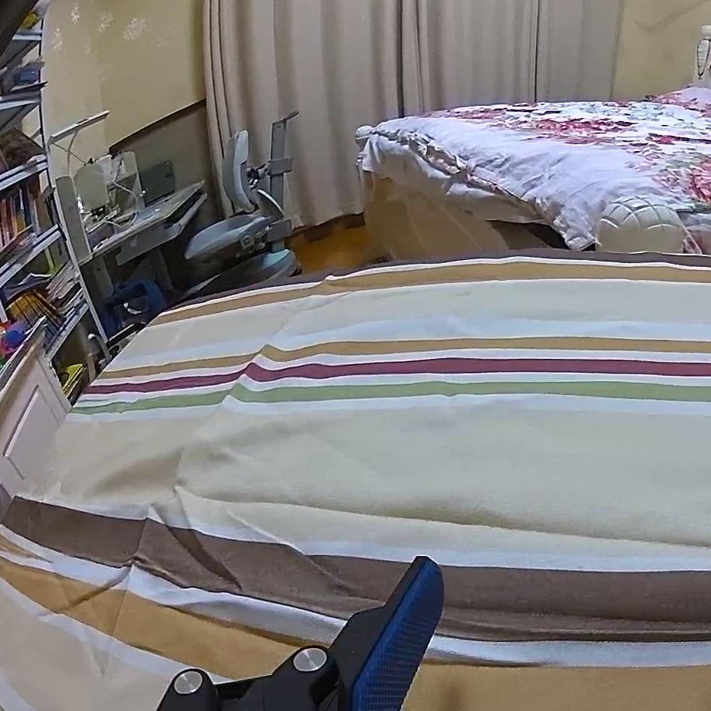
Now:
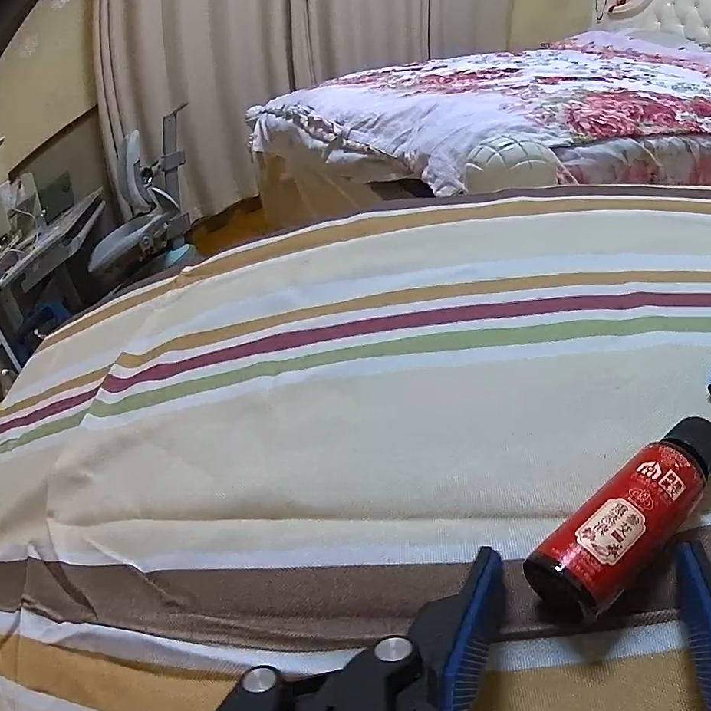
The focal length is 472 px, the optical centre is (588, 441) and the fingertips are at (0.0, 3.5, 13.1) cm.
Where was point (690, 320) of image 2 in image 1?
out of view
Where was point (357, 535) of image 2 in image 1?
[552, 545]
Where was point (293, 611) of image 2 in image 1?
[485, 605]
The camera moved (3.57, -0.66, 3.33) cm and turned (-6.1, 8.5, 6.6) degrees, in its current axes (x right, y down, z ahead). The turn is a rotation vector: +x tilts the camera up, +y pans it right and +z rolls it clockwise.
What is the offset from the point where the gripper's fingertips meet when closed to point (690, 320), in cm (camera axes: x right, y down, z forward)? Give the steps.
Same point in image 1: out of view, so can't triangulate
Estimated depth ≈ 20.5 cm
Right of the camera ≈ 4.6 cm
Down from the camera ≈ -5.5 cm
Offset = (right, down, depth) − fingertips = (4.6, -5.5, 20.5) − (0.0, 3.5, 13.1) = (4.6, -9.0, 7.4) cm
Between the fingers? no
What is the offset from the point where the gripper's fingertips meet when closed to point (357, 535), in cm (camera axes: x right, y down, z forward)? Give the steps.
Same point in image 1: (552, 545)
Lens distortion: too large to triangulate
Estimated depth ≈ 12.9 cm
Right of the camera ≈ -7.0 cm
Down from the camera ≈ 2.9 cm
Offset = (right, down, depth) − fingertips = (-7.0, 2.9, 12.9) − (0.0, 3.5, 13.1) = (-7.0, -0.6, -0.2) cm
Between the fingers? no
